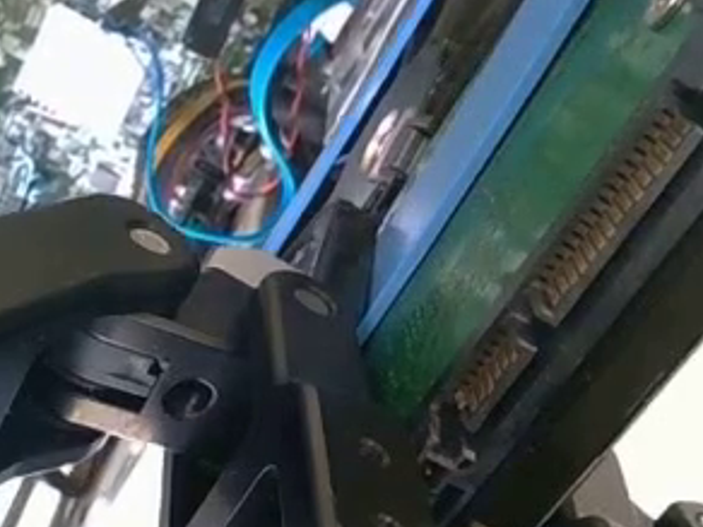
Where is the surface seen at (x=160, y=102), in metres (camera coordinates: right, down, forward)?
(-0.079, -0.067, 0.404)

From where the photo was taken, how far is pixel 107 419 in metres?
0.11

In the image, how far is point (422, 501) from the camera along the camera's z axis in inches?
3.46

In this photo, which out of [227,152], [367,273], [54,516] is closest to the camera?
[367,273]

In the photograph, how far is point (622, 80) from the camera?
0.10m

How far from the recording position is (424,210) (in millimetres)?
132

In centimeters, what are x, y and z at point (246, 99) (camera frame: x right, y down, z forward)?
(-4.0, -6.2, 36.9)

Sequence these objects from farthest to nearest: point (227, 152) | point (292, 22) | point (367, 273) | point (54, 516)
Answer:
point (54, 516), point (227, 152), point (292, 22), point (367, 273)

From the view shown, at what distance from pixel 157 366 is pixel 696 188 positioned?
0.06 metres

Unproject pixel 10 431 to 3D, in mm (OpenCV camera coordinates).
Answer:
(-36, 18, 101)

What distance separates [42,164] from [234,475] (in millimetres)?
361

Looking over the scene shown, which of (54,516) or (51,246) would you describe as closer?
(51,246)

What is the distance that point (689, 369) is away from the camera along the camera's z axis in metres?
0.50

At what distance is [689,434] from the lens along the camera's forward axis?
52.0cm

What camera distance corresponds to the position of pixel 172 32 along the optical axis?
0.41m

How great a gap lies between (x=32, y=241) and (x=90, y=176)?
34.7cm

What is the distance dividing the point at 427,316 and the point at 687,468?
0.46 m

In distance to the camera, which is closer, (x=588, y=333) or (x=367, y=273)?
(x=588, y=333)

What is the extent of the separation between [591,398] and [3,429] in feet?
0.21

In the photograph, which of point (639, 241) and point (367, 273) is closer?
point (639, 241)

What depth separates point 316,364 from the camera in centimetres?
10.4

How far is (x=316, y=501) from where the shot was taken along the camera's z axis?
81 millimetres
